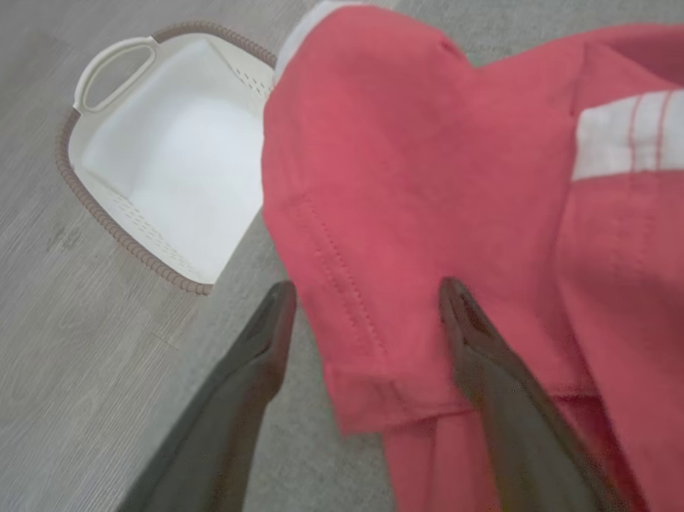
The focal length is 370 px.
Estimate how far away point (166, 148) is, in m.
0.448
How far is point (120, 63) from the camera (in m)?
0.398
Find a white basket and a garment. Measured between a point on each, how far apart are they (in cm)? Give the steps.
White basket: at (158, 148), depth ~ 44.5 cm
Garment: at (620, 258), depth ~ 6.6 cm
Offset in the image plane ~ 33.1 cm
Depth offset = 44.5 - 6.6 = 37.9 cm
Distance = sqrt(offset in the image plane**2 + depth offset**2) = sqrt(33.1**2 + 37.9**2) = 50.3 cm
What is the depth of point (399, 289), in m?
0.104
